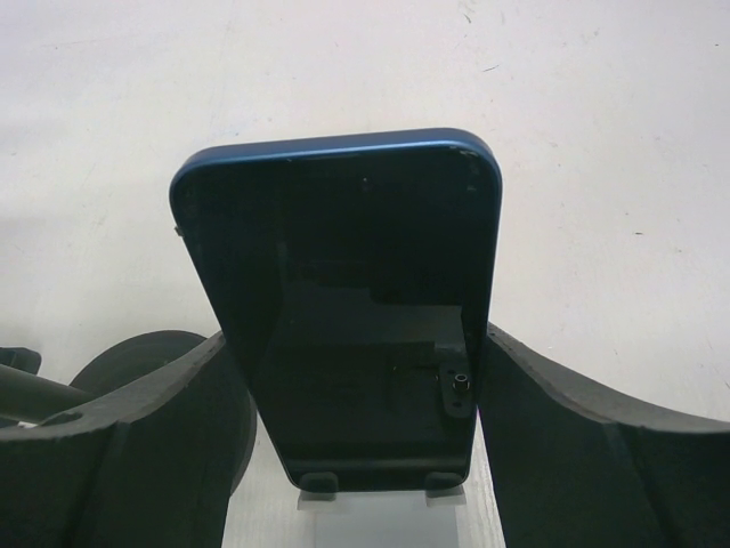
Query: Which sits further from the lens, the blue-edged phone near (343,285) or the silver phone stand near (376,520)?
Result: the silver phone stand
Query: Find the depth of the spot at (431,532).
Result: 8.2 inches
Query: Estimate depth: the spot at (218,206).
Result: 3.8 inches
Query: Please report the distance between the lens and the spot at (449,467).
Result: 6.4 inches
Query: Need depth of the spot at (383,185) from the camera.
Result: 3.8 inches
